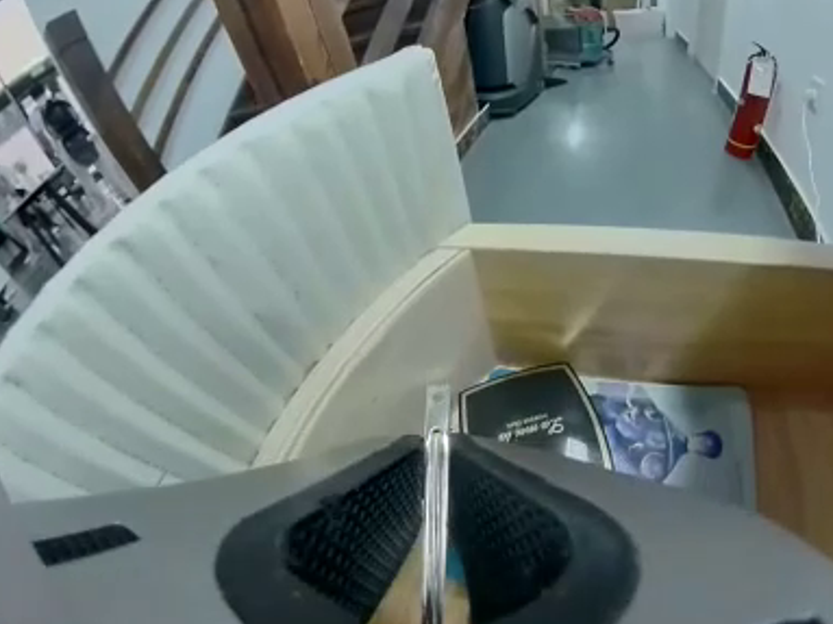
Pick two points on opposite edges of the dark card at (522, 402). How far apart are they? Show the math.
Real span ≈ 6.8 cm
Endpoints: (465, 389), (597, 419)
Span in the image = √((597 - 465)² + (419 - 389)²) = 135 px
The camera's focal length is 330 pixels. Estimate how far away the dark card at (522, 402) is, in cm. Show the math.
Depth = focal length × real span / span in the image = 330 × 6.8 / 135 = 16.6 cm
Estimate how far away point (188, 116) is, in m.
1.419
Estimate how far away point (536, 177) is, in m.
1.325
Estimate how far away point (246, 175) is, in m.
0.077
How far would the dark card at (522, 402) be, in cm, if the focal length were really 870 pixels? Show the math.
Depth = focal length × real span / span in the image = 870 × 6.8 / 135 = 43.8 cm
